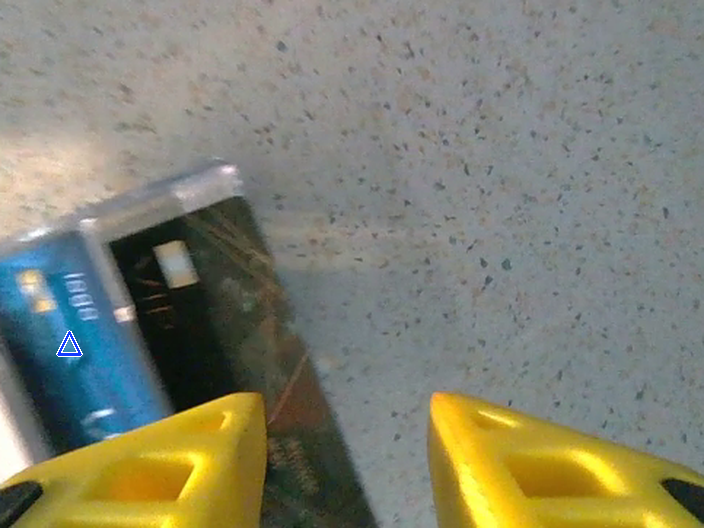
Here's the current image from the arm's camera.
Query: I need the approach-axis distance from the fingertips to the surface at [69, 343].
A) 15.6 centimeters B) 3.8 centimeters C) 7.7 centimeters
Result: B) 3.8 centimeters
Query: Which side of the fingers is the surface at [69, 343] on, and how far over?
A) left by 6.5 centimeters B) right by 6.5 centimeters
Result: A) left by 6.5 centimeters
